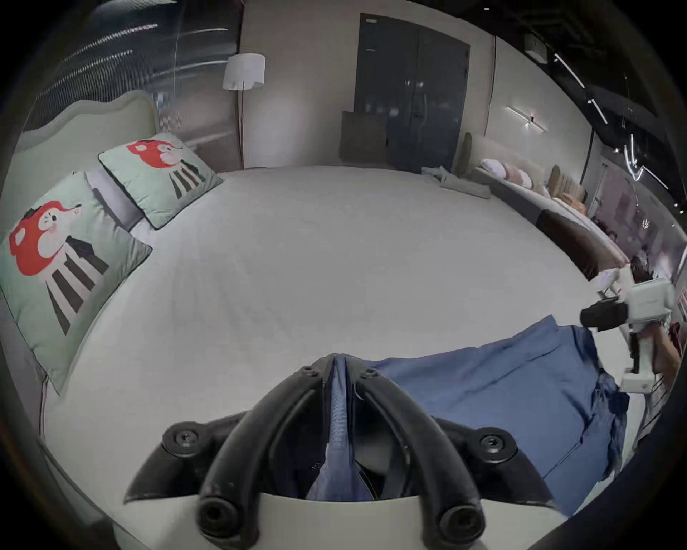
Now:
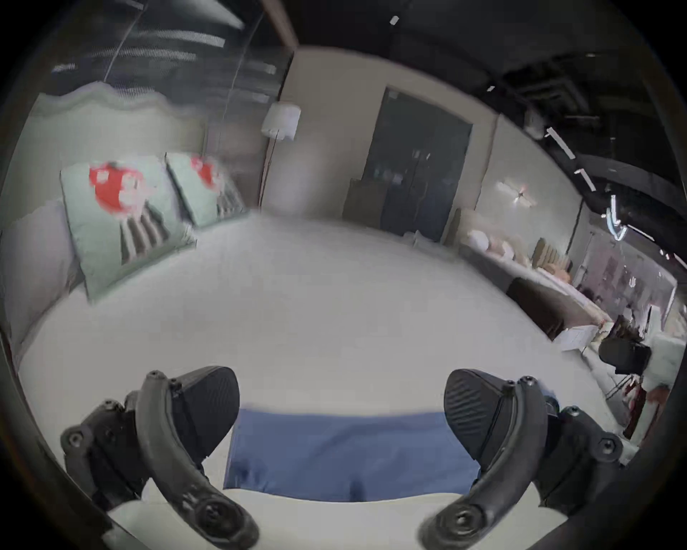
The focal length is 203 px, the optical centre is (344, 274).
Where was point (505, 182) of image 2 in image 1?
[512, 107]
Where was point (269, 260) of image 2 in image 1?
[249, 251]
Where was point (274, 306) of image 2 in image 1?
[268, 359]
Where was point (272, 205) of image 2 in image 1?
[258, 163]
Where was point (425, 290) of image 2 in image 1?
[481, 253]
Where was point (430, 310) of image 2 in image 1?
[500, 291]
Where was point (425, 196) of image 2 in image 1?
[429, 124]
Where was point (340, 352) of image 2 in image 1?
hidden
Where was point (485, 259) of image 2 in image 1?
[508, 188]
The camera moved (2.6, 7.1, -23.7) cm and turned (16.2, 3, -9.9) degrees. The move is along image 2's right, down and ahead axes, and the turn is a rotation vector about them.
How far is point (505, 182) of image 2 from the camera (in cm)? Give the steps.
In image 1: (512, 107)
Lens distortion: too large to triangulate
Depth ~ 251.4 cm
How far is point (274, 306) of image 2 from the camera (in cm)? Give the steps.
In image 1: (268, 359)
Lens distortion: too large to triangulate
Depth ~ 41.6 cm
